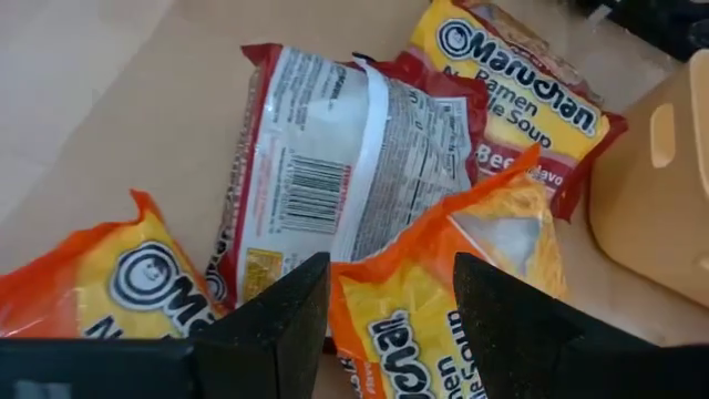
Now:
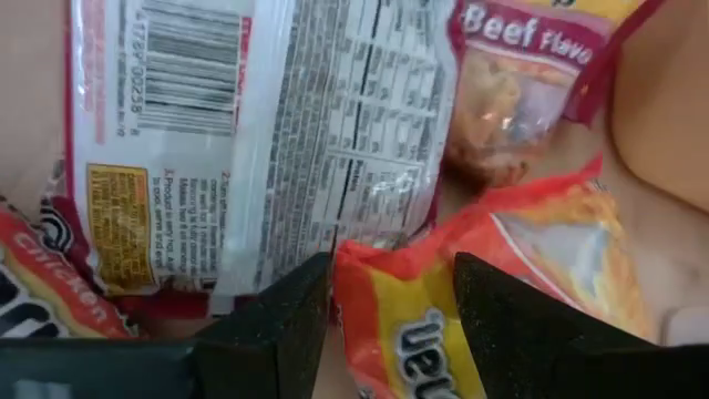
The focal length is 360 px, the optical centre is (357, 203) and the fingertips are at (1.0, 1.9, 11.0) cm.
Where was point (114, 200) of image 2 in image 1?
[260, 270]
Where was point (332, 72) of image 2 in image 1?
[395, 197]
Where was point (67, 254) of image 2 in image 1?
[222, 302]
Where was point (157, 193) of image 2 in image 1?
[286, 268]
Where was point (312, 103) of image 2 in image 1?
[382, 215]
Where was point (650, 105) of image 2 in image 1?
[615, 206]
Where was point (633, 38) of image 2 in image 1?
[603, 155]
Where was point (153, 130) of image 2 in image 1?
[289, 230]
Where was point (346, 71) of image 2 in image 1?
[402, 196]
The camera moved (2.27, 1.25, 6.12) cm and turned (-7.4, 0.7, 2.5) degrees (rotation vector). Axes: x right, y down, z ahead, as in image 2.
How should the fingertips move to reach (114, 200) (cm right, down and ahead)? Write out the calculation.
In image 1: (260, 270)
Lens distortion: small
With the camera's turn undone = (260, 270) rotated by (7.4, -0.7, -2.5) degrees = (259, 227)
Parallax in x = 259 - 114 = 145 px
Pixels from centre = 259 - 357 = -98 px
Depth = (focal length * move right - pixels from centre * move ahead) / parallax = (360 * 2.27 - (-98) * 6.12) / 145 = (817.2 - (-599.76)) / 145 = 1416.96 / 145 = 9.8 cm
Right of the camera = (x - centre x) * depth / focal length = (114 - 357) * 9.8 / 360 = -6.6 cm
Down from the camera = (y - centre y) * depth / focal length = (200 - 203) * 9.8 / 360 = -0.1 cm
From the fingertips = (right, down, depth) - fingertips = (-6.6, -0.1, 9.8) - (1.0, 1.9, 11.0) = (-7.6, -2.0, -1.2) cm
Between the fingers? no
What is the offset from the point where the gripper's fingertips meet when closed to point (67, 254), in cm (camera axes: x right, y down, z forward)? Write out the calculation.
In image 1: (222, 302)
Lens distortion: small
With the camera's turn undone = (222, 302) rotated by (7.4, -0.7, -2.5) degrees = (224, 259)
Parallax in x = 224 - 67 = 157 px
Pixels from centre = 224 - 357 = -133 px
Depth = (focal length * move right - pixels from centre * move ahead) / parallax = (360 * 2.27 - (-133) * 6.12) / 157 = (817.2 - (-813.96)) / 157 = 1631.16 / 157 = 10.4 cm
Right of the camera = (x - centre x) * depth / focal length = (67 - 357) * 10.4 / 360 = -8.4 cm
Down from the camera = (y - centre y) * depth / focal length = (254 - 203) * 10.4 / 360 = 1.5 cm
From the fingertips = (right, down, depth) - fingertips = (-8.4, 1.5, 10.4) - (1.0, 1.9, 11.0) = (-9.4, -0.4, -0.6) cm
Between the fingers? no
